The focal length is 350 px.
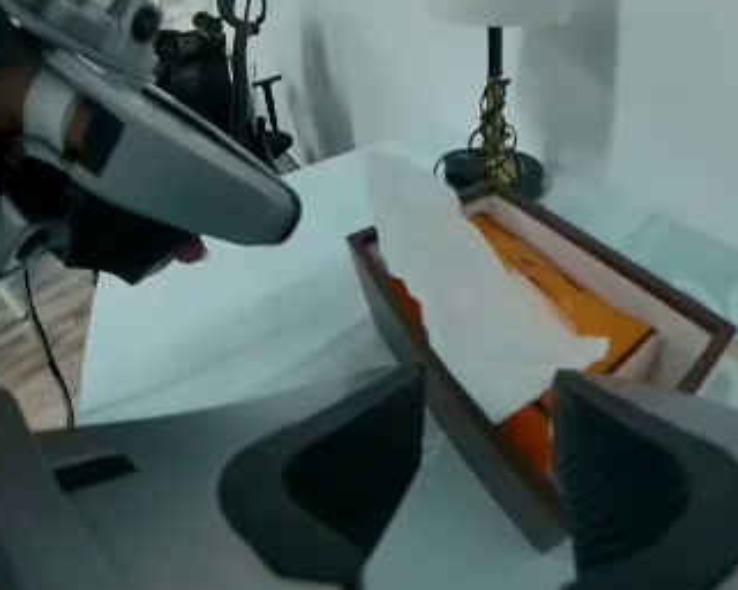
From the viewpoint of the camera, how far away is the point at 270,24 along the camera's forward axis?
1475mm

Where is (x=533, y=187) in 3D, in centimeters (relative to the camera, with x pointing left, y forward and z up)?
(-18.9, 35.9, 12.0)

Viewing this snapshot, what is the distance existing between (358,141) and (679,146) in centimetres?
96.4

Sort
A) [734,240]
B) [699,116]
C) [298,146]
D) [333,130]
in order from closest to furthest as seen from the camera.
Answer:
[699,116], [734,240], [333,130], [298,146]

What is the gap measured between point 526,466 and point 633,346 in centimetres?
8.5

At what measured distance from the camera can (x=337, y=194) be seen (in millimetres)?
477

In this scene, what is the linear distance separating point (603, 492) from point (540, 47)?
46.2cm

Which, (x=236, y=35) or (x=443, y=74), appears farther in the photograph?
(x=236, y=35)

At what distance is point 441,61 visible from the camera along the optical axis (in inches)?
20.21

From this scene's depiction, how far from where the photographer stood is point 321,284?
358mm

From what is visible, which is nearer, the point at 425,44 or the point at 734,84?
the point at 734,84

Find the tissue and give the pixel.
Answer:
(473,286)

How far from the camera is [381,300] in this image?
21.3 cm

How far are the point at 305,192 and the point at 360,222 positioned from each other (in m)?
0.133

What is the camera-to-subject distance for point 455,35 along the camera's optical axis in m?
0.451

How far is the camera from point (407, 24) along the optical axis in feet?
1.790

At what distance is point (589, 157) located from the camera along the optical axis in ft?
1.151

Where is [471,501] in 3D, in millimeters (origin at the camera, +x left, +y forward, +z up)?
(-52, 197, -124)
